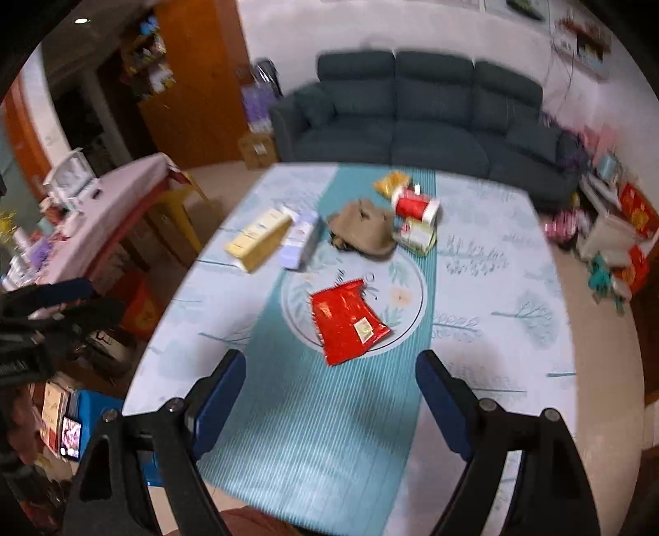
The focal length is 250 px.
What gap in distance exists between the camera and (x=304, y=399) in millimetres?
267

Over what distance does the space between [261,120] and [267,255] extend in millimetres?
2001

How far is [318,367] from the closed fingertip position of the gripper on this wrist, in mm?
172

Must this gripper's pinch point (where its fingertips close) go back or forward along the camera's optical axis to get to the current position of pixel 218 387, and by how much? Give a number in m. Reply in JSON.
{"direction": "back", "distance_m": 0.043}

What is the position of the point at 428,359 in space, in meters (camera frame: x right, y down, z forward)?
(0.046, 0.035, 0.107)

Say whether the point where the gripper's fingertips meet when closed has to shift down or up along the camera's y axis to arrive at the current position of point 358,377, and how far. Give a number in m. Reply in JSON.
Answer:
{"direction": "down", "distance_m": 0.071}

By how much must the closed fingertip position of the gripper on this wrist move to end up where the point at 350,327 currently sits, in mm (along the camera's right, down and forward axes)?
(24, 16, 174)

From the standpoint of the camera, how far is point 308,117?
1.390 m

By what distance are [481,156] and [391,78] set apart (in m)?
0.892

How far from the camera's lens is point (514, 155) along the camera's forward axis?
1080 mm

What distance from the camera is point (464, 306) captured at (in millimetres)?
310

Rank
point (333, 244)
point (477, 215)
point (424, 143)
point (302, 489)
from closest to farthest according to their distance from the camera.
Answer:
point (302, 489) → point (333, 244) → point (477, 215) → point (424, 143)

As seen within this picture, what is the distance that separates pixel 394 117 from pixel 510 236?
164.0 cm

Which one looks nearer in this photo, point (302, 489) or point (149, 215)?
point (302, 489)

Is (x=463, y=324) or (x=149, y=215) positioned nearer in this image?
(x=463, y=324)

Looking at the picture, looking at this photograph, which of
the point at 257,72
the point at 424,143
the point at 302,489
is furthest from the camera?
the point at 257,72

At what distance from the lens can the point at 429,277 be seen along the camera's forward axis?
0.346 meters

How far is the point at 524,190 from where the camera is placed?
1.074 m

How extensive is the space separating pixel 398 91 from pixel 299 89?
27.79 inches

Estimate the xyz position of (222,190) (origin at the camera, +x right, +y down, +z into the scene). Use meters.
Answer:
(-0.911, -0.785, 1.882)

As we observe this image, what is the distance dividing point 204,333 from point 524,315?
471mm

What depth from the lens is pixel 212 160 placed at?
2232mm

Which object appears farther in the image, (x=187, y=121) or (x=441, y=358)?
(x=187, y=121)

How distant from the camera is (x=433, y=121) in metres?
1.439

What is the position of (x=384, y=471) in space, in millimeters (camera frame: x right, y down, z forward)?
(56, 197, 207)

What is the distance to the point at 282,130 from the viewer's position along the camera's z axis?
4.309ft

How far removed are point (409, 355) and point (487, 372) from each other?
0.106 m
